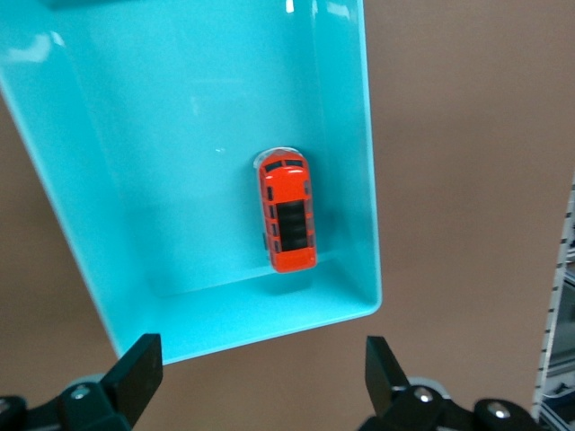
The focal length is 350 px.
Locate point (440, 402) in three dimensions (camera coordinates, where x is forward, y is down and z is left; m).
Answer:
(0.101, 0.055, -0.044)

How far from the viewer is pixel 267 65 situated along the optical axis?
0.333m

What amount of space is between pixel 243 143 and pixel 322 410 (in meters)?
0.403

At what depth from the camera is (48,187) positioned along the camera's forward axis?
0.789 feet

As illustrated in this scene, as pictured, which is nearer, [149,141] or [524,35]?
[149,141]

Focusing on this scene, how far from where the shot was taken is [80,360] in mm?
406

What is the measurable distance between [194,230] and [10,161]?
7.05 inches

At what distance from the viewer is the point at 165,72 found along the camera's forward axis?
1.045ft

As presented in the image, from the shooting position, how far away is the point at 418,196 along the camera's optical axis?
410mm

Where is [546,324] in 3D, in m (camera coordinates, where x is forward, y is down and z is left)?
(0.532, 0.166, -0.397)

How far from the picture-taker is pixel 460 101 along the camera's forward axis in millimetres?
379

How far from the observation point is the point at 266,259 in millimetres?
404

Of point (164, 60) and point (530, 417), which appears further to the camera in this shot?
point (164, 60)

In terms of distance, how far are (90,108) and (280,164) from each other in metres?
0.181

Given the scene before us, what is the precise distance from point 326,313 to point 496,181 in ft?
0.895

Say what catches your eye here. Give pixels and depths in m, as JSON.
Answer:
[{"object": "bus", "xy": [287, 223], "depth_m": 0.335}, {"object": "box", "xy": [117, 161], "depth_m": 0.336}]

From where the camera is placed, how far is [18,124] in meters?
0.224

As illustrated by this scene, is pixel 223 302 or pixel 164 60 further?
pixel 223 302
